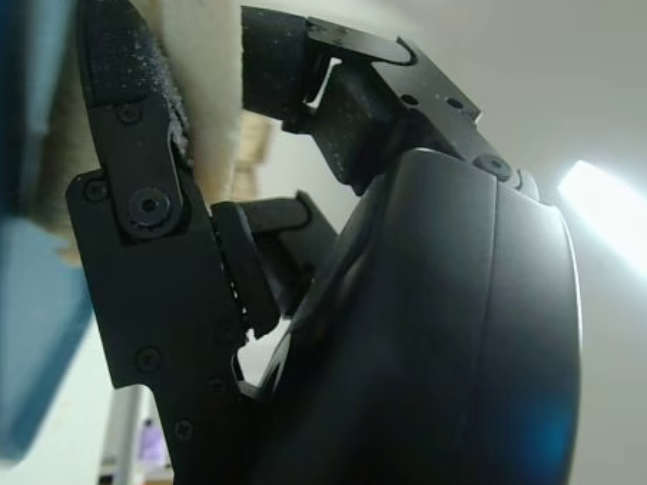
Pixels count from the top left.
Q: What's the distance between the spot at pixel 146,205 and the spot at pixel 89,235? Report lengths in cm. Digits only.
A: 1.1
Q: how far away is the spot at pixel 118,196 from the camera in this shot
Report lengths in cm. Digits only.
A: 7.0
Q: Please tell me the depth of the spot at pixel 222,441 as seen from the camera. Report lengths in cm. Digits only.
A: 6.8
Q: the depth at the spot at pixel 89,235? Report lengths in cm. Digits only.
A: 6.9
Q: What's the depth to the spot at pixel 213,365? Report lengths in cm. Digits only.
A: 6.9
Q: Find the distance between the spot at pixel 146,205 and the camera. Report lengths in cm. Digits only.
A: 7.1
Q: At what distance from the camera does the spot at pixel 162,223 appear? Report lengths in cm. Digits only.
A: 7.1
